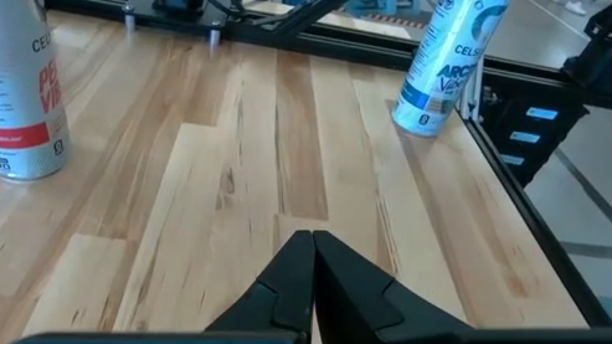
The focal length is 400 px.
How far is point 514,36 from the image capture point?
10.721 ft

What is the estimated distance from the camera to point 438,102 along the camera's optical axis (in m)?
0.418

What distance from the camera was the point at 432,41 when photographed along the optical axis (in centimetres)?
39.3

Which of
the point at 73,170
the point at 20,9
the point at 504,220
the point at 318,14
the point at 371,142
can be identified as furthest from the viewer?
the point at 318,14

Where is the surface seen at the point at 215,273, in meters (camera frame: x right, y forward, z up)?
(-0.059, 0.255, -0.066)

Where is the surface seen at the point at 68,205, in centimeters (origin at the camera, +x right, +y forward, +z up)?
(-16.5, 26.7, -2.3)

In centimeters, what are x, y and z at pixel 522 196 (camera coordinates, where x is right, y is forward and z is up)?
(20.6, 39.9, -2.4)

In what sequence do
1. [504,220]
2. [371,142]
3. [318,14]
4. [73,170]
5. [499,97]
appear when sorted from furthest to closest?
1. [499,97]
2. [318,14]
3. [371,142]
4. [504,220]
5. [73,170]

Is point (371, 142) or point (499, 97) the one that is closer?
point (371, 142)

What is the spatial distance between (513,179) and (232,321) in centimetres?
42.1

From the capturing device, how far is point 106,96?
0.375 m

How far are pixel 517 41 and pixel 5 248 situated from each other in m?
3.582

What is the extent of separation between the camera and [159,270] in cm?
24.6

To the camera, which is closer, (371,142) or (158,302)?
(158,302)

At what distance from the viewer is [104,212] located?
27.0 centimetres

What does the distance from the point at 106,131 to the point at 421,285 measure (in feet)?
0.930

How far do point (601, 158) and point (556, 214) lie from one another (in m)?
0.802

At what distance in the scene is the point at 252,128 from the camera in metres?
0.388

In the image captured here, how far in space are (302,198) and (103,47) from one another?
304mm

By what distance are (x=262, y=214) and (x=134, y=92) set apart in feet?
0.645

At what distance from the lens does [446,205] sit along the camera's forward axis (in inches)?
14.33

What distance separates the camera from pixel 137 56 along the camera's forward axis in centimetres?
44.5

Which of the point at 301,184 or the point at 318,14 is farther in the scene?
the point at 318,14
